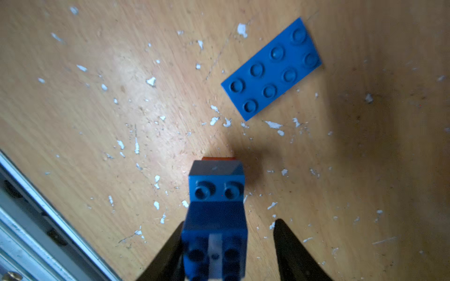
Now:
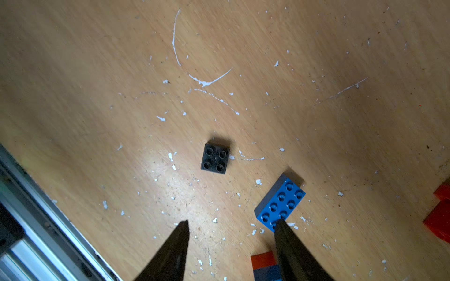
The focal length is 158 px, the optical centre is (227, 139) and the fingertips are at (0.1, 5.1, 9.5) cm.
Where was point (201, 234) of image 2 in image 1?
[126, 100]
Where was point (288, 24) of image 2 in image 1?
out of view
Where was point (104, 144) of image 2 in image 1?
out of view
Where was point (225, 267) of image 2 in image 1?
[159, 162]
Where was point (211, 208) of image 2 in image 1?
[149, 60]
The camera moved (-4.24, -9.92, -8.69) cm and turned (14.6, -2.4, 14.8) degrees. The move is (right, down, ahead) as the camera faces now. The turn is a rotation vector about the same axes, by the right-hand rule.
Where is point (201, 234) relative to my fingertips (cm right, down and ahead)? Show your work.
Match in image 1: (126, 100)
Lens distortion: small, but non-square pixels can throw off triangulation
Depth by eye: about 22.0 cm
Right of the camera: about -3.6 cm
Down from the camera: about 12.5 cm
Offset = (right, down, depth) - fingertips = (-3.6, 12.5, 22.0) - (0.1, 5.1, 9.5) = (-3.7, 7.4, 12.5) cm
Would the fingertips close on that exact spot? no
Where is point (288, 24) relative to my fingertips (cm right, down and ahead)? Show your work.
Match in image 1: out of view, so can't triangulate
Depth by eye: about 20.3 cm
Right of the camera: about 7.9 cm
Down from the camera: about -13.9 cm
Offset = (right, down, depth) - fingertips = (7.9, -13.9, 20.3) - (0.1, 5.1, 9.5) = (7.8, -19.0, 10.8) cm
Would the fingertips close on that exact spot? no
